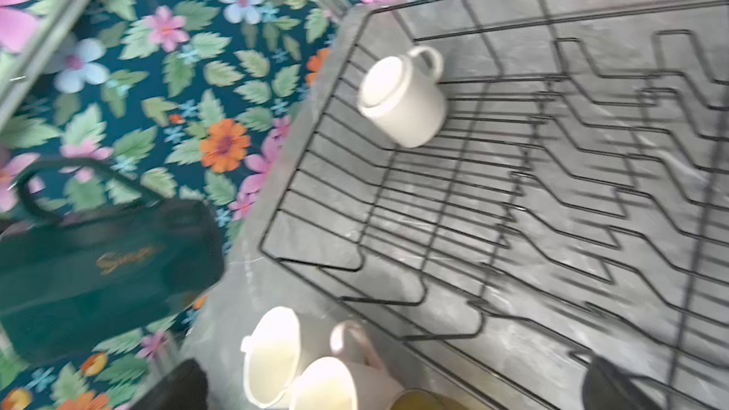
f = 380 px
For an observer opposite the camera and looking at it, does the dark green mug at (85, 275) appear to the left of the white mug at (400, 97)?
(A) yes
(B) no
B
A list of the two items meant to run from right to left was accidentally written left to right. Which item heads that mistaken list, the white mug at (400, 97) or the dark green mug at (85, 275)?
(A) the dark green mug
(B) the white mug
A
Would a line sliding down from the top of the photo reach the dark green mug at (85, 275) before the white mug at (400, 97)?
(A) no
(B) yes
A
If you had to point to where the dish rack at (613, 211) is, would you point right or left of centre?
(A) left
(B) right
B
